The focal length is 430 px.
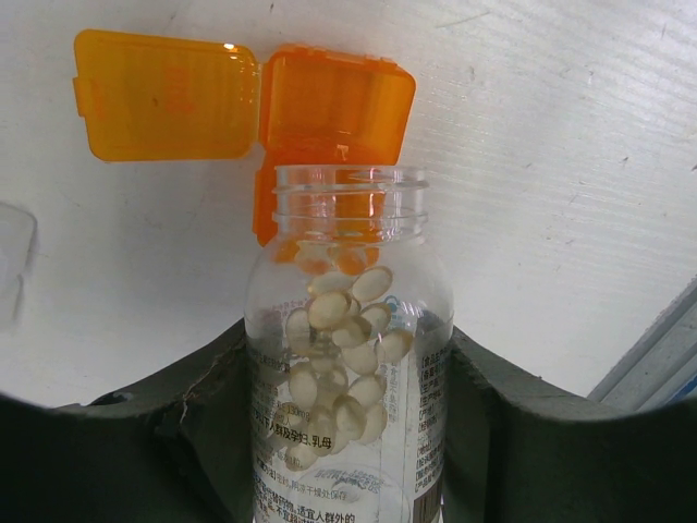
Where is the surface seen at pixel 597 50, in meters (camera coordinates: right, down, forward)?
(0.077, -0.066, 0.130)

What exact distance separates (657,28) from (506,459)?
0.138 m

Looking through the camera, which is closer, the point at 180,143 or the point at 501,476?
the point at 501,476

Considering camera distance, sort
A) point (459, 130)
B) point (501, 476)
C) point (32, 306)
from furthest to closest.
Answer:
point (32, 306) → point (459, 130) → point (501, 476)

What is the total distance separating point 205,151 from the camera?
0.362 ft

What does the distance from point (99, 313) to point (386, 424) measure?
0.443 feet

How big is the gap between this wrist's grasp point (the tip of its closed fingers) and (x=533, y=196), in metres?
0.081

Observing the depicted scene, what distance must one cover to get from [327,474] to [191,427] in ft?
0.121

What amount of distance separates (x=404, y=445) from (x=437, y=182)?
0.091 m

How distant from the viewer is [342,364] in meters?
0.092

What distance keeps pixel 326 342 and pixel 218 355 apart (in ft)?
0.085

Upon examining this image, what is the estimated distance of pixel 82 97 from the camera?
9.1 centimetres

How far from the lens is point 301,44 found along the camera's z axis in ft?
0.390

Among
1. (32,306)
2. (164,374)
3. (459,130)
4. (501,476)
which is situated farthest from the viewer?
(32,306)

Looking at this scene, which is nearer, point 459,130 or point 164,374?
point 164,374

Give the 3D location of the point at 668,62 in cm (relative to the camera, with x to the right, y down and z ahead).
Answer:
(10.1, -6.4, 13.4)

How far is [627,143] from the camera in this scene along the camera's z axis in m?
0.149

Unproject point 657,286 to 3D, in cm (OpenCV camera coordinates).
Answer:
(13.9, 0.9, 19.0)

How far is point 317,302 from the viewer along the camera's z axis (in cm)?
9.3

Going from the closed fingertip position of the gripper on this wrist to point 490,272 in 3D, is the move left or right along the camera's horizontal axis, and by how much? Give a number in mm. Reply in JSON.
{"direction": "right", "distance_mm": 59}

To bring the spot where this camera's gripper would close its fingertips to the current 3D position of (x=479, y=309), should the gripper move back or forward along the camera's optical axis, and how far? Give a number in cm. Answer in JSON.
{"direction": "forward", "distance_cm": 3.9}

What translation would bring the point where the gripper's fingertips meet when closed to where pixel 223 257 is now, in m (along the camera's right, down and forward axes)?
(-0.047, -0.021, 0.012)

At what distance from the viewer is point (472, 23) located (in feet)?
0.403

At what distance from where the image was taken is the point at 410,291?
0.095 metres

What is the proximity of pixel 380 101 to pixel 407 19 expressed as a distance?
29 millimetres

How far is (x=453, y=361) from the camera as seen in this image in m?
0.100

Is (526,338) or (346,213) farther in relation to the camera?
(526,338)
